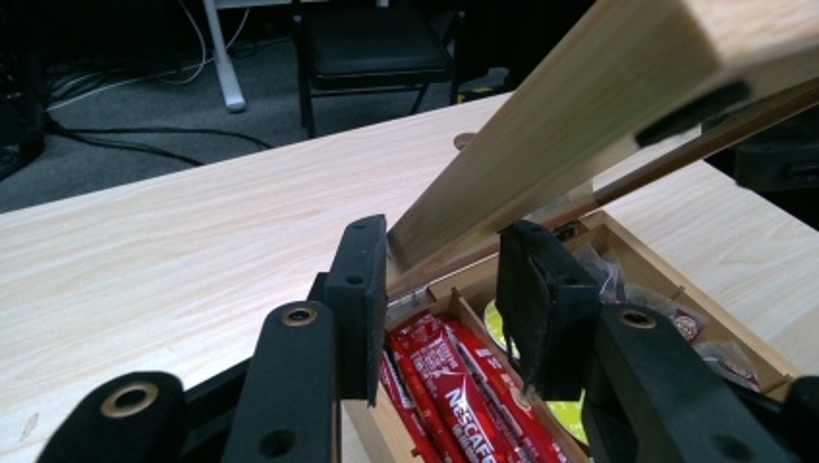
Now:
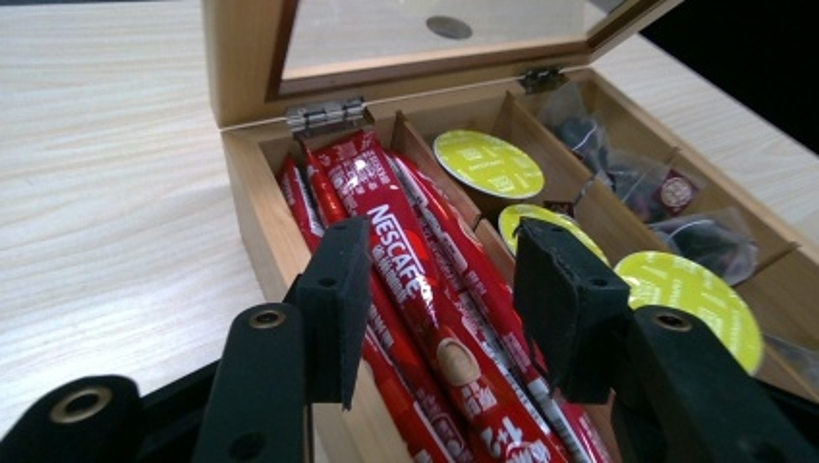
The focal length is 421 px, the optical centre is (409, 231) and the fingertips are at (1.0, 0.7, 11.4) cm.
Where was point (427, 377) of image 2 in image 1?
out of view
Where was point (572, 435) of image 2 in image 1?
out of view
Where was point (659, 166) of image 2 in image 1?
[668, 302]
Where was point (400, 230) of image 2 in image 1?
[471, 412]
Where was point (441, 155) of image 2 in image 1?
[491, 328]
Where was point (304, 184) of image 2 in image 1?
[393, 367]
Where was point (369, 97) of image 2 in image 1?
[430, 278]
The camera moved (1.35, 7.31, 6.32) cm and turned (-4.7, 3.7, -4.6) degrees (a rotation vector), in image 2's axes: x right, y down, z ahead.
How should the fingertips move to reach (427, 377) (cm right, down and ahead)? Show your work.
Same point in image 1: out of view, so can't triangulate
Depth: about 12.9 cm
Right of the camera = (x - centre x) * depth / focal length = (427 - 409) * 12.9 / 421 = 0.6 cm
Down from the camera = (y - centre y) * depth / focal length = (377 - 231) * 12.9 / 421 = 4.5 cm
Offset = (right, down, depth) - fingertips = (0.6, 4.5, 12.9) - (1.0, 0.7, 11.4) = (-0.4, 3.8, 1.5) cm
If I closed now, would that point be between the fingertips? no
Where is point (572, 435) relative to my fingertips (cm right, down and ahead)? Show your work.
Same point in image 1: out of view, so can't triangulate
Depth: about 12.7 cm
Right of the camera = (x - centre x) * depth / focal length = (572 - 409) * 12.7 / 421 = 4.9 cm
Down from the camera = (y - centre y) * depth / focal length = (435 - 231) * 12.7 / 421 = 6.2 cm
Offset = (right, down, depth) - fingertips = (4.9, 6.2, 12.7) - (1.0, 0.7, 11.4) = (3.9, 5.5, 1.3) cm
If I closed now, would that point be between the fingertips? no
